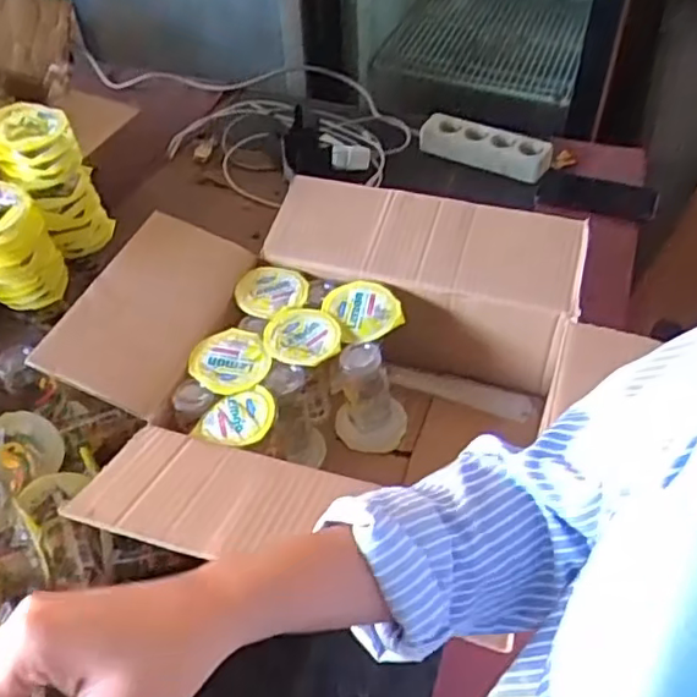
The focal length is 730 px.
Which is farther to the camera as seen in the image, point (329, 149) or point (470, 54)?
point (470, 54)

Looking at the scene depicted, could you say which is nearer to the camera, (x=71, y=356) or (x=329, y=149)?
(x=71, y=356)

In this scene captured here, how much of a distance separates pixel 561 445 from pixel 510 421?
1.284ft

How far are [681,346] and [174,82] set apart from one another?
114.0 centimetres

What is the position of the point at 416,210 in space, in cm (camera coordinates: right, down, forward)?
(7.5, -15.1, 80.1)

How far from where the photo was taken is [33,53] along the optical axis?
107.7 centimetres

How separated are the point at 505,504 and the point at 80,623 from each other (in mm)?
211

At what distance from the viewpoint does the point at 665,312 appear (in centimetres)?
120.0

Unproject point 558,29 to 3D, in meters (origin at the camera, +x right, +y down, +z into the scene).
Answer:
(0.476, -0.722, 1.651)

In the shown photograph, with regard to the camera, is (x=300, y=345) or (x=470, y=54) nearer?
(x=300, y=345)

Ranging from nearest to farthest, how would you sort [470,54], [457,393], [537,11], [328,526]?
[328,526]
[457,393]
[470,54]
[537,11]

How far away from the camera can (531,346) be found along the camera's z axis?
759 millimetres

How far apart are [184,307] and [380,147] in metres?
0.568

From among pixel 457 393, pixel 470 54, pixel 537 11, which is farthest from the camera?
pixel 537 11

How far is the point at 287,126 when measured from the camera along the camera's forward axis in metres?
1.169

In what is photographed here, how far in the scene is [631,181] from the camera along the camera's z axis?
3.769 feet

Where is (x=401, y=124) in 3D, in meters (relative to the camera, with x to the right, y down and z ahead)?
(0.089, -0.376, 1.220)

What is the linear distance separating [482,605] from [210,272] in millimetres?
496

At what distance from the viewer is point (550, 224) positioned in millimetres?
790

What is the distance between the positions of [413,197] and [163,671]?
62.5cm

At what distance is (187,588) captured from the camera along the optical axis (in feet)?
1.002

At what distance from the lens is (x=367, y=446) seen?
0.761m

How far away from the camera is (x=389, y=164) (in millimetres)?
1155
